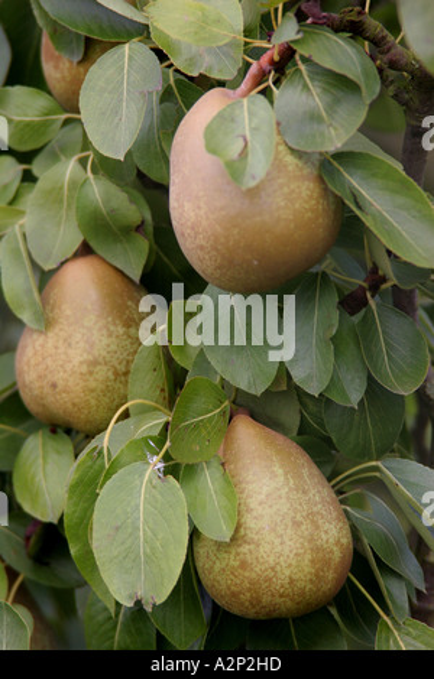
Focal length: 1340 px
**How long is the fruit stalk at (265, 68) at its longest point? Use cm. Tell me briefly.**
My estimate is 3.2 centimetres.

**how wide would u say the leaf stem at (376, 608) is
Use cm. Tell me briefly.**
It measures about 0.2 centimetres.

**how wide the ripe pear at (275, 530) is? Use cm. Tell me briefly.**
Something like 6.8 centimetres.

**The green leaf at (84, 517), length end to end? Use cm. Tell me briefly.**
I make the green leaf at (84, 517) about 7.5 centimetres.

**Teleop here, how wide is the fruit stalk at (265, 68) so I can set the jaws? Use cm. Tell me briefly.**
It's about 0.7 centimetres across.

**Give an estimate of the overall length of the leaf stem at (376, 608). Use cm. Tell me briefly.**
My estimate is 4.5 centimetres.

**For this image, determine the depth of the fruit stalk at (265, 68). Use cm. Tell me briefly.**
It's 56.6 centimetres away.

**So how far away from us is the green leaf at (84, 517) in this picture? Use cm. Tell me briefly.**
That's 62.3 centimetres.

